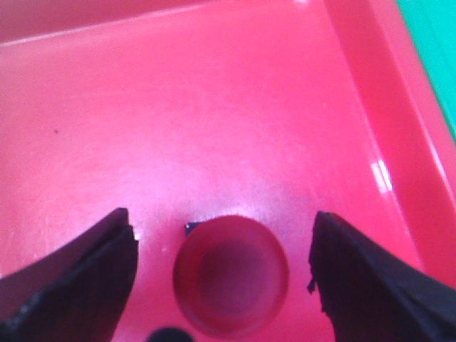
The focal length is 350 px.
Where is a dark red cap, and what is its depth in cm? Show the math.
Position in the image: (232, 278)
Edge pixels: (173, 277), (288, 277)
Apparent size = 288 − 173 = 115 px
Actual size ≈ 4.0 cm
Distance = focal length × actual size ÷ apparent size = 350 × 4.0 ÷ 115 = 12.2 cm
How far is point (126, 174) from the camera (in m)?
0.19
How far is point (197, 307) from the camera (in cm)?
11.2
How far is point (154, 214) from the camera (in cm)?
19.0
